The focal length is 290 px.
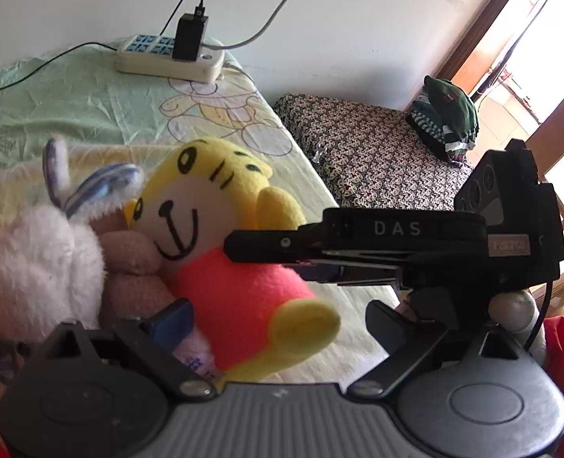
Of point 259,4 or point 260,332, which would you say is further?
point 259,4

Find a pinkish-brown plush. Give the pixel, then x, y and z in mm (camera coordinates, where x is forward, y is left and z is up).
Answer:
[128, 253], at (139, 81, -13)

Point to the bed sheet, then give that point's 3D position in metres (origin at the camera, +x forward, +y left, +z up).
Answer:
(77, 108), at (0.281, 0.260, 0.154)

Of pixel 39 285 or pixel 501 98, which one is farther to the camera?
pixel 501 98

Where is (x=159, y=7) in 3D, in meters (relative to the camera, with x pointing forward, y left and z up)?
(0.384, 0.223, 0.404)

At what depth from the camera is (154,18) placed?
39.9 cm

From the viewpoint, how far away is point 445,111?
30.68 inches

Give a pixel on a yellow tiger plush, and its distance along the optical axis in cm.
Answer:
(210, 214), 15.7 cm

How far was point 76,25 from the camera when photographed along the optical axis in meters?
0.32

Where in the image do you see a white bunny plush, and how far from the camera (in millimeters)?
[33, 261], 92 millimeters

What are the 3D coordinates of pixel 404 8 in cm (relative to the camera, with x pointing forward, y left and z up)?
(61.7, -35.6, 64.3)

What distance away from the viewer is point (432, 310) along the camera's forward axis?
146mm

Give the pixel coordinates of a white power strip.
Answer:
(169, 59)

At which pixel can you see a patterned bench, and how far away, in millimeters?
(372,159), 664 millimeters

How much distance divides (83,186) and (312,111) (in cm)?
65.0

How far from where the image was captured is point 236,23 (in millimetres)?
496

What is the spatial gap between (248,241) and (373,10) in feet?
2.60

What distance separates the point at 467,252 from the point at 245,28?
619mm

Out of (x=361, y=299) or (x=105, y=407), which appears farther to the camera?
(x=361, y=299)

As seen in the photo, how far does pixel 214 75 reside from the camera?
1.261ft

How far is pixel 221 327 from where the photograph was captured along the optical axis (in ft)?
0.45

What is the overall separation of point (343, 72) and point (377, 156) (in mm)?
304

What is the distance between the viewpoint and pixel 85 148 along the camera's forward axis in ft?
0.82
